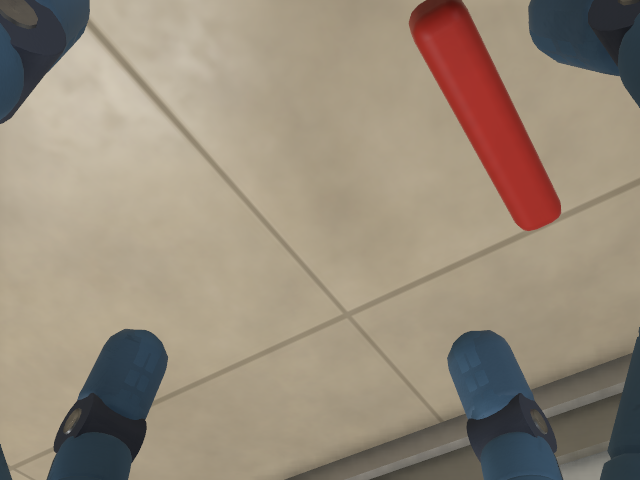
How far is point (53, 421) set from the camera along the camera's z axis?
83.9 cm

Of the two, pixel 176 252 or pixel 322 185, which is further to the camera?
pixel 176 252

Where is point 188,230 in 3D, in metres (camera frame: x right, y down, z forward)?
(-0.139, -0.010, 0.631)

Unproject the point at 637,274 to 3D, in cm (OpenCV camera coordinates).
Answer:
(36.0, 3.9, 67.8)

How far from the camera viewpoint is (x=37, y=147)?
56.8cm

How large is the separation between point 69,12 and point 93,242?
0.58m

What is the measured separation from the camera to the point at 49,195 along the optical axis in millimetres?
602

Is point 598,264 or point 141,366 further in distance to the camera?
point 598,264

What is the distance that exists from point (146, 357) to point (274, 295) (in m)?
0.53

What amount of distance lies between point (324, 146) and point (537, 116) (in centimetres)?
19.9

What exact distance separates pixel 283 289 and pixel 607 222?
358 mm

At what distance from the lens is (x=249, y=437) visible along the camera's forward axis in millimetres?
869

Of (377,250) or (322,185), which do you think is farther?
(377,250)

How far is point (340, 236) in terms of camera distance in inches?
25.15

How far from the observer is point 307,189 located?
0.60m

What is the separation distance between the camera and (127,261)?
0.66m

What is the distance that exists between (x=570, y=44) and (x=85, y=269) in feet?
2.11

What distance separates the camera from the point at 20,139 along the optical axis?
56.2 centimetres

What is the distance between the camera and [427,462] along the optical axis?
843 mm

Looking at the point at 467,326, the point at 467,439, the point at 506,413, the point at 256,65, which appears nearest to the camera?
the point at 506,413

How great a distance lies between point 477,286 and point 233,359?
31.6 cm

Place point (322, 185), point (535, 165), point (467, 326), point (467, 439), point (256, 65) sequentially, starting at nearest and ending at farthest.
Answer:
point (535, 165) < point (256, 65) < point (322, 185) < point (467, 326) < point (467, 439)

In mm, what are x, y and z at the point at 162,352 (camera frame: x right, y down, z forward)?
(-43, 31, 164)
